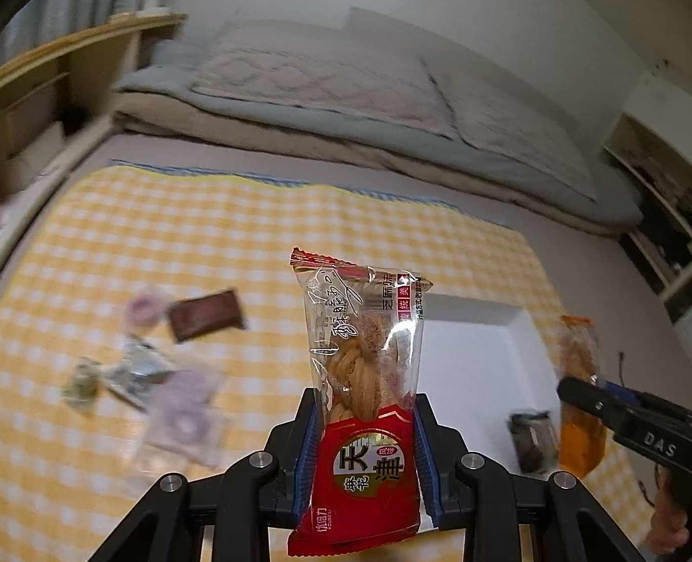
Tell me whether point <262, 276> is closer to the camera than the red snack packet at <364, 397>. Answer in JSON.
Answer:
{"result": false}
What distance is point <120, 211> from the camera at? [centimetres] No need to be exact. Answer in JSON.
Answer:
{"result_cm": 40}
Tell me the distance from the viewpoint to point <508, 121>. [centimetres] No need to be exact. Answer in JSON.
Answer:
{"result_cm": 102}
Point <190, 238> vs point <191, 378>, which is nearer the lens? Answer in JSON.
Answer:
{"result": "point <191, 378>"}
